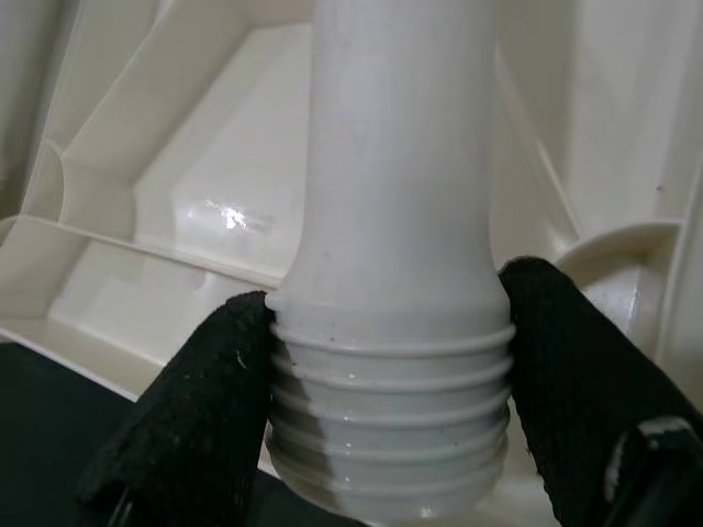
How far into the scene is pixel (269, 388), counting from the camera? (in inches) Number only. 3.3
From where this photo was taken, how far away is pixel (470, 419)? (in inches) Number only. 3.0
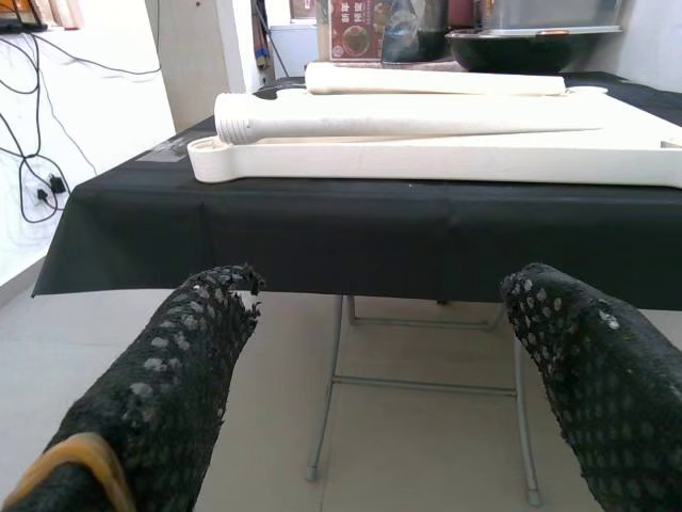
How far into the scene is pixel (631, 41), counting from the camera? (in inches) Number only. 35.4
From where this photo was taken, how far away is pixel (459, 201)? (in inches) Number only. 14.5
